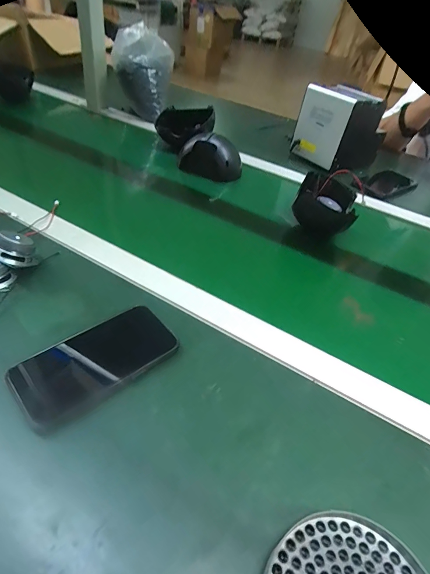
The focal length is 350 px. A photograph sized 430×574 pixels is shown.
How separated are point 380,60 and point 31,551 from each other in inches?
114.70

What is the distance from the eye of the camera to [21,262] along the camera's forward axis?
0.403m

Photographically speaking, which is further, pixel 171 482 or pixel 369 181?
pixel 369 181

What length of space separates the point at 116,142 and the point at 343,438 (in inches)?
37.36

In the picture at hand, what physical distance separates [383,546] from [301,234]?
1.528 ft

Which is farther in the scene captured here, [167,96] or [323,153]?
[167,96]

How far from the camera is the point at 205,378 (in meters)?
0.339

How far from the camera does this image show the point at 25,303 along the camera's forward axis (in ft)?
1.224

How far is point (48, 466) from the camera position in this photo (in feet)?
0.877

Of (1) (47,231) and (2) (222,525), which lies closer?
(2) (222,525)

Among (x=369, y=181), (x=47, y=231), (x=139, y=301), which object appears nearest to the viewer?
(x=139, y=301)

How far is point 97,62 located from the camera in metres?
0.816

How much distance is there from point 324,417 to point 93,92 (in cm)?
86.0

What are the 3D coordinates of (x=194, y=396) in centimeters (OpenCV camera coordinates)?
(-1.9, 10.1, 32.4)

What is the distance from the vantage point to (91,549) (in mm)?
235

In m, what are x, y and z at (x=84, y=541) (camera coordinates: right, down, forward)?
(-0.088, 0.172, 0.237)

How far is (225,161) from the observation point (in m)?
0.660

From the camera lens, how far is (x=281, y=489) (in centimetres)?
28.1

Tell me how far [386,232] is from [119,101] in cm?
82.2

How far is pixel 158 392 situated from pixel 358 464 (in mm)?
184

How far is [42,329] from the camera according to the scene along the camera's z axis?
0.347m

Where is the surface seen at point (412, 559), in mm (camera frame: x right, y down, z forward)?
(136, 188, 242)

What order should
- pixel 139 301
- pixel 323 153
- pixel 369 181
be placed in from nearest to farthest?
pixel 139 301
pixel 323 153
pixel 369 181
